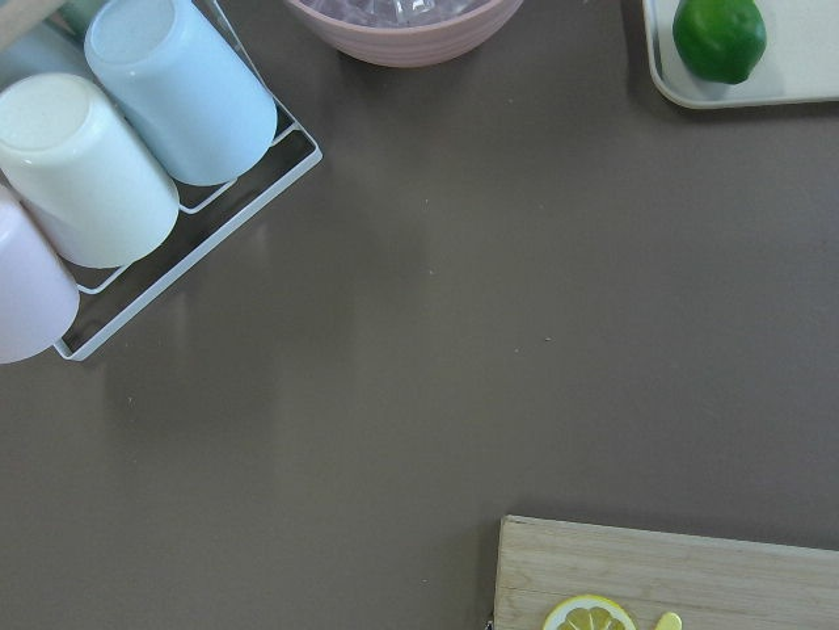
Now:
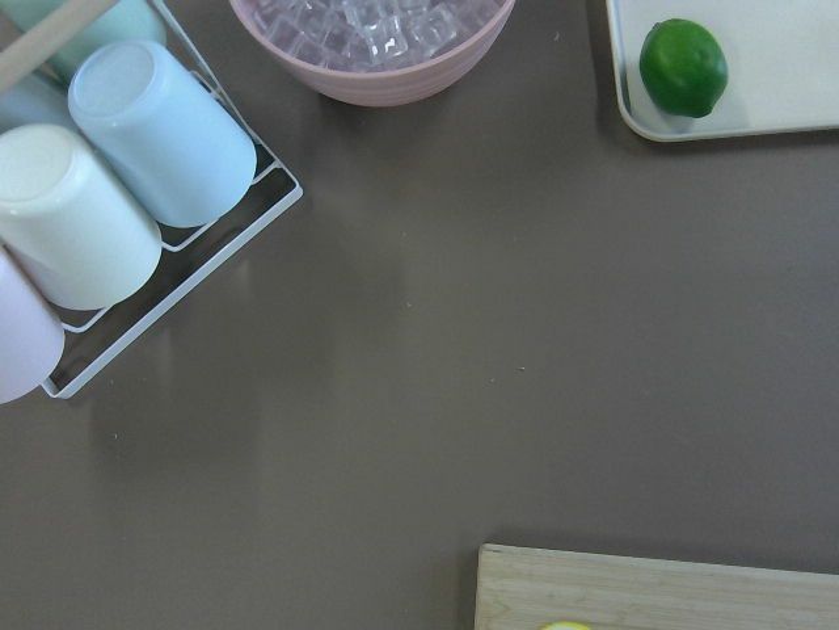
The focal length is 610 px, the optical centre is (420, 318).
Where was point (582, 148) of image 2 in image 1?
[611, 114]
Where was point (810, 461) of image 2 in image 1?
out of view
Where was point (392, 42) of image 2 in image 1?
[420, 2]
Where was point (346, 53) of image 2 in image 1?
[370, 10]
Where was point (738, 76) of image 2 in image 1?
[775, 43]
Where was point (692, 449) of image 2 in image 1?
[719, 425]
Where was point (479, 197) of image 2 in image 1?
[503, 163]
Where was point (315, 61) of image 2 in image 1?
[337, 17]
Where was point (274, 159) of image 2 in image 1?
[293, 121]
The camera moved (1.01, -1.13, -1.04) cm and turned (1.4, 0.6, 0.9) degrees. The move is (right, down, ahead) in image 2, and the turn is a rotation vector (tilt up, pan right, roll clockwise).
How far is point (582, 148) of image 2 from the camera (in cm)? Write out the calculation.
Same point in image 1: (611, 114)
Lens distortion: small
Corrected for the turn = (611, 114) rotated by (-1.4, -0.6, -0.9) degrees = (599, 128)
Parallax in y = 128 - 148 = -20 px
Pixels from centre = 128 - 318 = -190 px
Depth = (focal length · move down - pixels from centre · move ahead) / parallax = (610 · (-1.13) - (-190) · (-1.04)) / (-20) = (-689.3 - 197.6) / (-20) = -886.9 / (-20) = 44.3 cm
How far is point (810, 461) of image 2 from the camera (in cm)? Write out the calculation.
Same point in image 1: out of view, so can't triangulate
Estimated depth ≈ 39.4 cm
